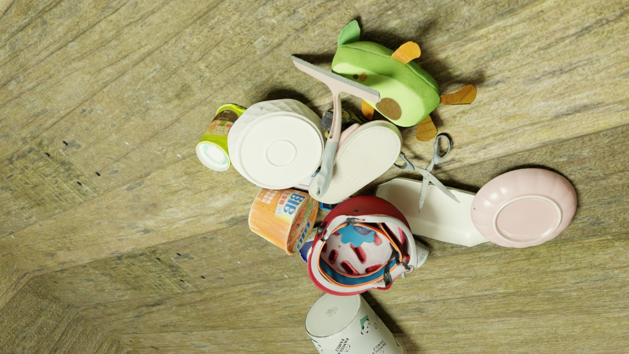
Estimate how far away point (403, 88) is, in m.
0.725
